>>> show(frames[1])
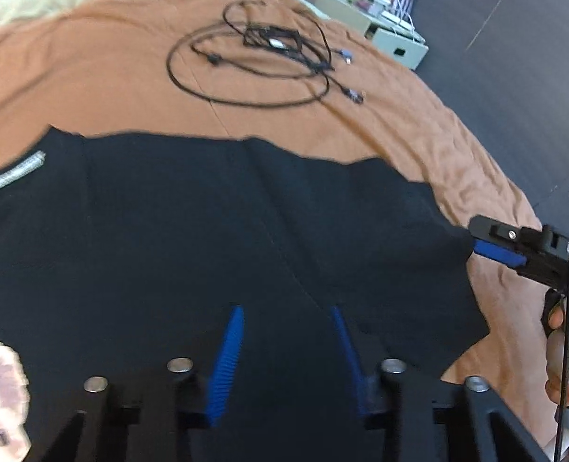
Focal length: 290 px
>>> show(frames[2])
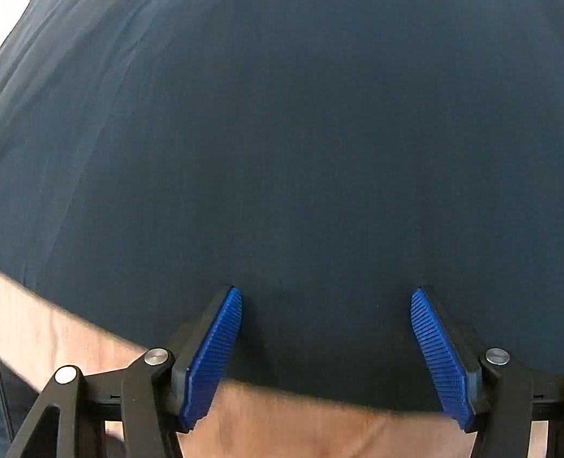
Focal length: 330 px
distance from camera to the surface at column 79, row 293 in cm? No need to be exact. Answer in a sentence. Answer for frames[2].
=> The surface at column 79, row 293 sits about 14cm away.
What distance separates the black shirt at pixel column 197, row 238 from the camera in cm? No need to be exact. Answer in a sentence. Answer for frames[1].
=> The camera is 18cm from the black shirt at pixel column 197, row 238.
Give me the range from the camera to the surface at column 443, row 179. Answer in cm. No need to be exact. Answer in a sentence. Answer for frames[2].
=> It's roughly 12cm from the lens.
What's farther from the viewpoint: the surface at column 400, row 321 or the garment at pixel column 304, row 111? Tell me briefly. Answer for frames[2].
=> Looks like the garment at pixel column 304, row 111.
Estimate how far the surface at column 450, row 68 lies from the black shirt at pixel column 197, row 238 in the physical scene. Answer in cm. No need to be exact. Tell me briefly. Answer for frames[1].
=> Straight line: 139cm.
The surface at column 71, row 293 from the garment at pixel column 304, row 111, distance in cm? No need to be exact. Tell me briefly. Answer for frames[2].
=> Around 14cm.
